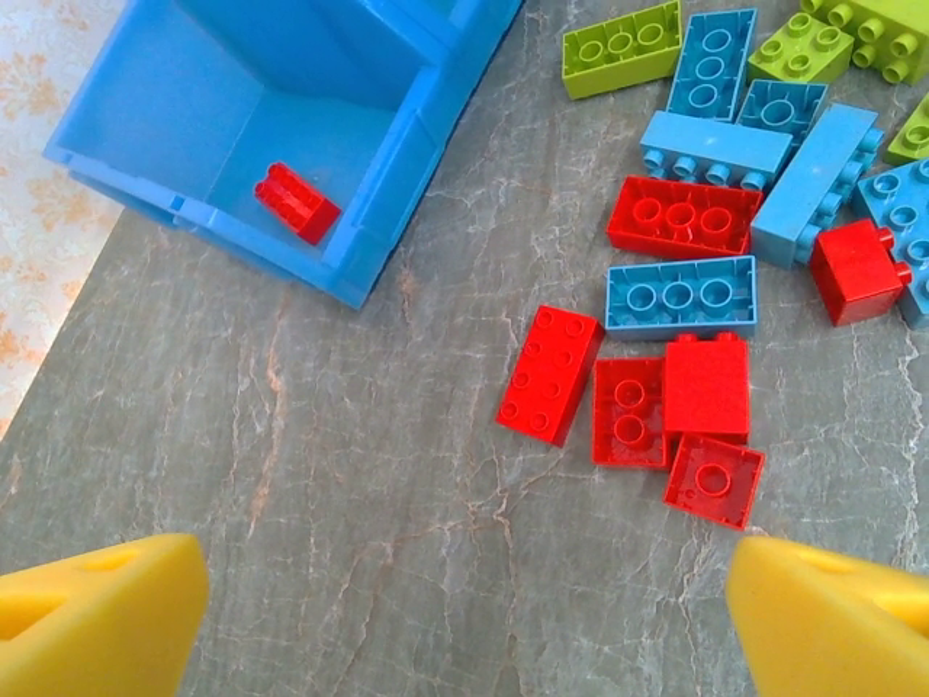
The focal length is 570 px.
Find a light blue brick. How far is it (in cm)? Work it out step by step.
Location: (704, 298)
Opposite edges: (608, 301), (755, 296)
Apparent size = √((755 - 608)² + (301 - 296)²) = 147 px
True size ≈ 6.4 cm
Distance from the camera = focal length · true size / apparent size = 570 · 6.4 / 147 = 24.8 cm
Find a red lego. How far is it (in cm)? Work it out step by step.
Location: (543, 395)
Opposite edges: (528, 434), (574, 313)
Apparent size = √((574 - 528)² + (434 - 313)²) = 129 px
True size ≈ 6.3 cm
Distance from the camera = focal length · true size / apparent size = 570 · 6.3 / 129 = 27.8 cm
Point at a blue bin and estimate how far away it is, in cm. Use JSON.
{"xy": [205, 93], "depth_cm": 43.9}
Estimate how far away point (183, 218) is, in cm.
29.2
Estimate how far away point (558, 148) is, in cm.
33.5
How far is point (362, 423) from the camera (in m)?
0.341
